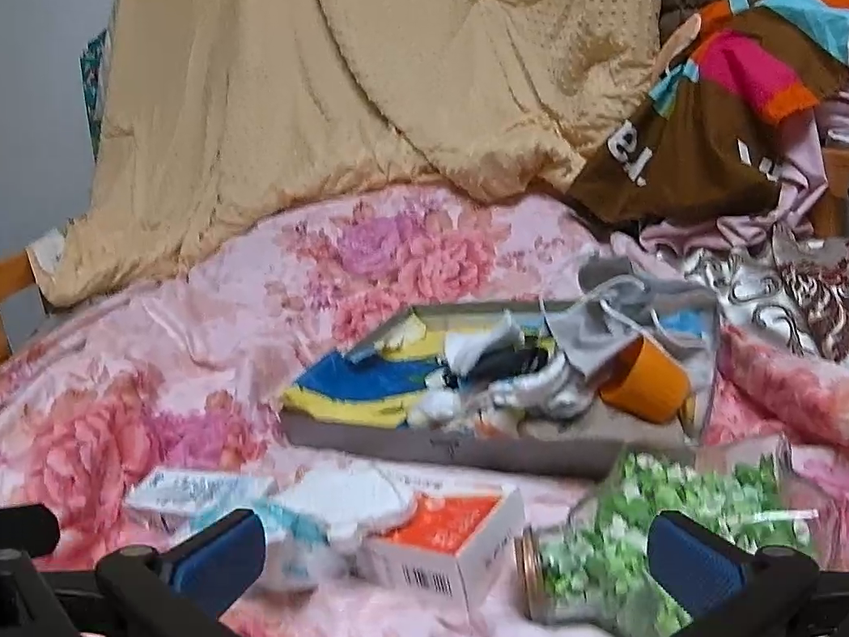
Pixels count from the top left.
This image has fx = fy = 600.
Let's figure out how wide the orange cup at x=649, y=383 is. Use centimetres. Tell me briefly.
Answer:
Measured across, the orange cup at x=649, y=383 comes to 4.9 cm.
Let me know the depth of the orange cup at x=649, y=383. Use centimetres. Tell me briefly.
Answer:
Relative to the camera, the orange cup at x=649, y=383 sits at a depth of 34.4 cm.
